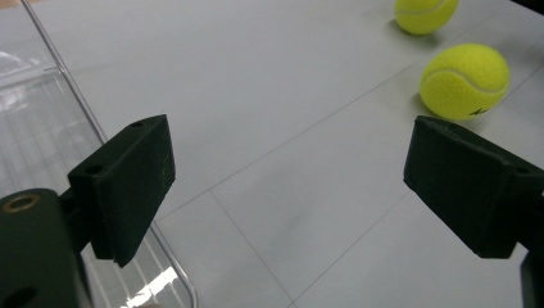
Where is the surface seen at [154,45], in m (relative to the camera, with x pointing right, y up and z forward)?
(-0.119, 0.110, 0.280)

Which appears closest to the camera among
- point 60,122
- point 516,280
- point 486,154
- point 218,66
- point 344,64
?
point 486,154

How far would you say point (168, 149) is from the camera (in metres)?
0.096

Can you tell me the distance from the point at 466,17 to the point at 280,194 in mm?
404

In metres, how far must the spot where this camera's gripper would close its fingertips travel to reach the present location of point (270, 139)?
0.123

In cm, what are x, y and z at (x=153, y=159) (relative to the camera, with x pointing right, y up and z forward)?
(-3.6, -0.2, 8.5)

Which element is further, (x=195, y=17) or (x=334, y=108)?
(x=195, y=17)

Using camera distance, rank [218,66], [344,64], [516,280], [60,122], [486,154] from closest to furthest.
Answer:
[486,154], [516,280], [60,122], [218,66], [344,64]

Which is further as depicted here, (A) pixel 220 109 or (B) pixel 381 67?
(B) pixel 381 67

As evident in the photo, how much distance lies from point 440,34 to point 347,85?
7.42 inches

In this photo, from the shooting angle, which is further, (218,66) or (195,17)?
(195,17)

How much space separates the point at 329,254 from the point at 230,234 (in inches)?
2.62

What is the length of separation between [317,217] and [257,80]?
0.143m

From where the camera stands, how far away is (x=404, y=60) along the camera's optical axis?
31.7cm

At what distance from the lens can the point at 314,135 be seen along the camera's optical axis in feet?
0.783

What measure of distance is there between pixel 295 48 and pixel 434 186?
25.3 centimetres

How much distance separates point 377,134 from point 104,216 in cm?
22.9

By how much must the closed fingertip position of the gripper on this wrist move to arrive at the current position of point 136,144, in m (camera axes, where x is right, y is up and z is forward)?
(-0.042, -0.002, -0.031)

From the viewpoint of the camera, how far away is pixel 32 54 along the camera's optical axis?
0.834 feet

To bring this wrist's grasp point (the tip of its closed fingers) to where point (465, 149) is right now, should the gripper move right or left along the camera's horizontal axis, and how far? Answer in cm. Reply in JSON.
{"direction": "right", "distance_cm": 4.8}

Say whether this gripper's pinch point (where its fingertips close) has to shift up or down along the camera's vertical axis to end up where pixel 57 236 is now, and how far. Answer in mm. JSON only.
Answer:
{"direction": "down", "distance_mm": 21}

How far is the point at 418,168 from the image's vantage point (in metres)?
0.092

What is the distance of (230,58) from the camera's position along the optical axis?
0.281 m

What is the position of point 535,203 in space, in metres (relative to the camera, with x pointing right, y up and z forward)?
(0.062, -0.012, 0.065)

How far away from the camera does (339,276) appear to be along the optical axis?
17.7 cm

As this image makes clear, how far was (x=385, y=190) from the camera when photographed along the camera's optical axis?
21.6 cm

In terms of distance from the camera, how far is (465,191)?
7.6 centimetres
